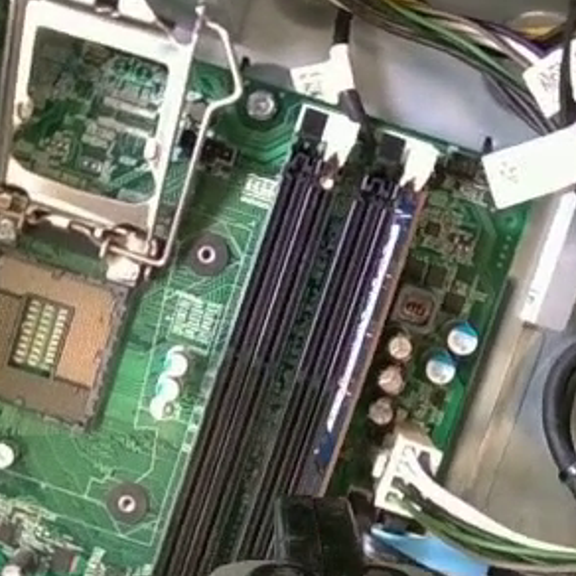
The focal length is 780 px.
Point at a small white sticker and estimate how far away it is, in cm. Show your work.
Pixel: (545, 164)
Edges: (530, 141), (548, 193)
Size in the image = √((548 − 530)² + (193 − 141)²) = 55 px
Physical size ≈ 1.3 cm
Depth = focal length × physical size ÷ size in the image = 780 × 1.3 ÷ 55 = 18.4 cm
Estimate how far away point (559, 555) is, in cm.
16.8
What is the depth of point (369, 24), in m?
0.22
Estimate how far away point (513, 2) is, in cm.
21.7
